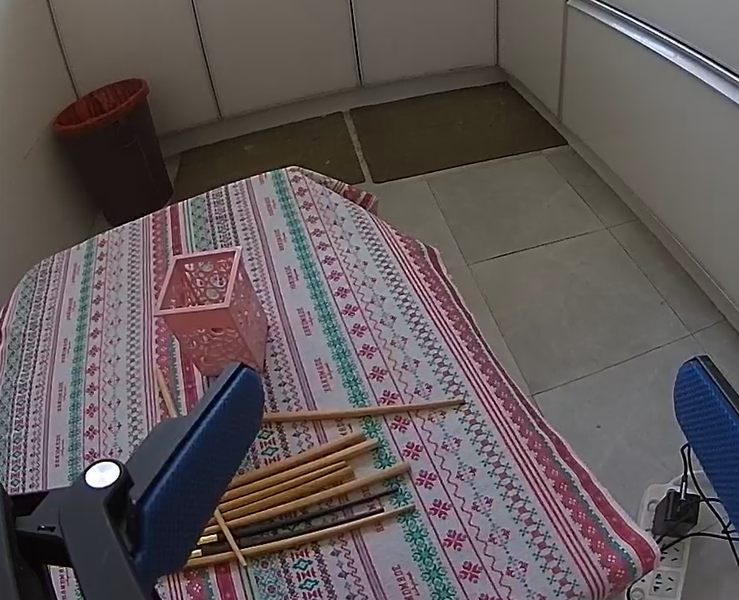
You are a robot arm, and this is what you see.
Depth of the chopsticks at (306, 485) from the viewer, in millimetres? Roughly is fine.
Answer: 404 millimeters
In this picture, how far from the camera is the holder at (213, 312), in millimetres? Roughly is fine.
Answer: 429 millimeters
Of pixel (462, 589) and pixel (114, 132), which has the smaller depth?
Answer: pixel (462, 589)
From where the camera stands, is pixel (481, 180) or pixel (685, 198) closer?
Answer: pixel (685, 198)
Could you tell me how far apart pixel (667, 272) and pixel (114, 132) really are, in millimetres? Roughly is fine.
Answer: 1191 millimeters
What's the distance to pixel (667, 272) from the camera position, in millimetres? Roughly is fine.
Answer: 817 millimeters
